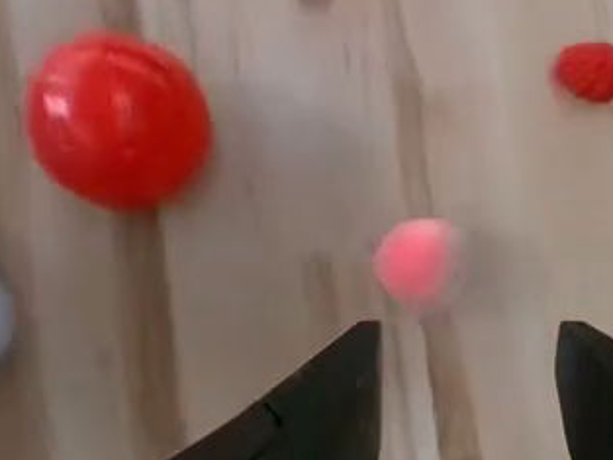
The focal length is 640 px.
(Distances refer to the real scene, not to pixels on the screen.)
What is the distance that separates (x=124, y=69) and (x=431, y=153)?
0.359 ft

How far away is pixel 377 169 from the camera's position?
0.787 ft

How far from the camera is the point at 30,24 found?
246mm

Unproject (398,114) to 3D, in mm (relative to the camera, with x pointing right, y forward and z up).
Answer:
(36, 242, 44)

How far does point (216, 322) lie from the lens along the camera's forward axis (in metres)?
0.235

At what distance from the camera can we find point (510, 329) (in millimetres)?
233

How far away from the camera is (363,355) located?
90 millimetres

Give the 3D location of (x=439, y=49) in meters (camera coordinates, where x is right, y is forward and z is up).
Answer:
(0.052, 0.244, 0.070)

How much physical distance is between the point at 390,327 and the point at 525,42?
0.126 m

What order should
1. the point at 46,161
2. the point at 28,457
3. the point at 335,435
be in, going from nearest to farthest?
the point at 335,435 → the point at 46,161 → the point at 28,457

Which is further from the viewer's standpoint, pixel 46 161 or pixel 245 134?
pixel 245 134

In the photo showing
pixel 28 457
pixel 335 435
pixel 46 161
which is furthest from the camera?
pixel 28 457

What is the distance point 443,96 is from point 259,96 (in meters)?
0.070

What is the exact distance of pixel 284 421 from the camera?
70mm

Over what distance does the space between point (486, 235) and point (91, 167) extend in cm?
13.8

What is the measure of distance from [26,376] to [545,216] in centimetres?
19.5

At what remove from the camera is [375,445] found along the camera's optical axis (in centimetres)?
9.5

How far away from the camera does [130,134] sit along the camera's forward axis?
0.206 m

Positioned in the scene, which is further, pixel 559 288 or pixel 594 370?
pixel 559 288

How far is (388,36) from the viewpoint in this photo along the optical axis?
0.803ft

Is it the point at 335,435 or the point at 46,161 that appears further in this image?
the point at 46,161

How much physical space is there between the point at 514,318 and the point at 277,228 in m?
0.096

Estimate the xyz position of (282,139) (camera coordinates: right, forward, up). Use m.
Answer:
(-0.008, 0.241, 0.033)
